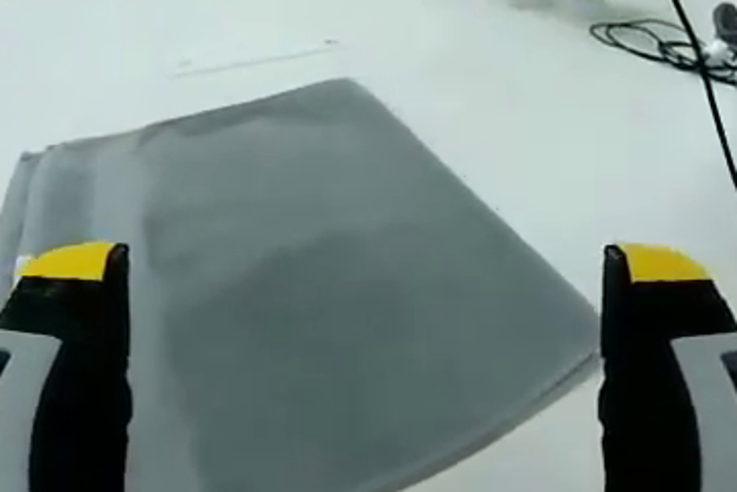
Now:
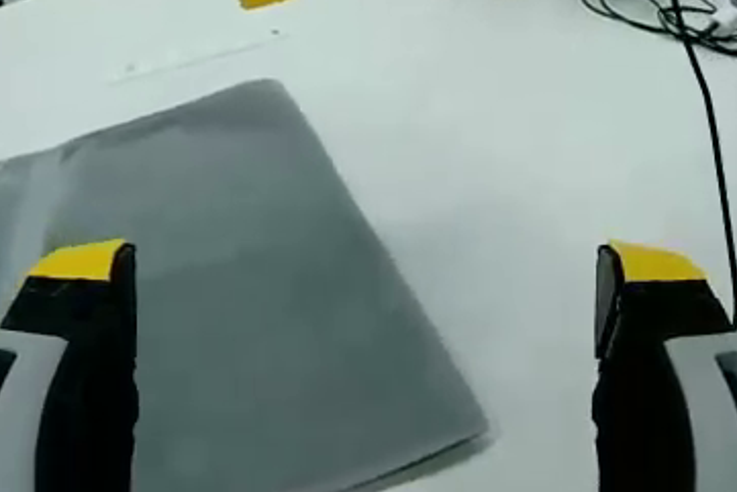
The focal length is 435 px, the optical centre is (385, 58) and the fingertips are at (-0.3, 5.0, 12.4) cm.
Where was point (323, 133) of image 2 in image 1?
[414, 128]
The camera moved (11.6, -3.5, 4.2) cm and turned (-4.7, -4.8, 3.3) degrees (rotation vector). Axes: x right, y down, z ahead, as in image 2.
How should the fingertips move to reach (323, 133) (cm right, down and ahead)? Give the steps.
Same point in image 1: (414, 128)
Lens distortion: small
Corrected for the turn = (414, 128) rotated by (4.7, 4.8, -3.3) degrees = (453, 89)
Disparity in x = 453 - 323 = 130 px
Pixels from centre = 453 - 385 = 68 px
Depth = (focal length · move right - pixels from centre · move ahead) / disparity = (435 · 11.6 - 68 · 4.2) / 130 = (5046 - 285.6) / 130 = 4760.4 / 130 = 36.6 cm
Right of the camera = (x - centre x) · depth / focal length = (323 - 385) · 36.6 / 435 = -5.2 cm
Down from the camera = (y - centre y) · depth / focal length = (133 - 58) · 36.6 / 435 = 6.3 cm
From the fingertips = (right, down, depth) - fingertips = (-5.2, 6.3, 36.6) - (-0.3, 5.0, 12.4) = (-4.9, 1.3, 24.2) cm
Would closing now pinch that exact spot? no
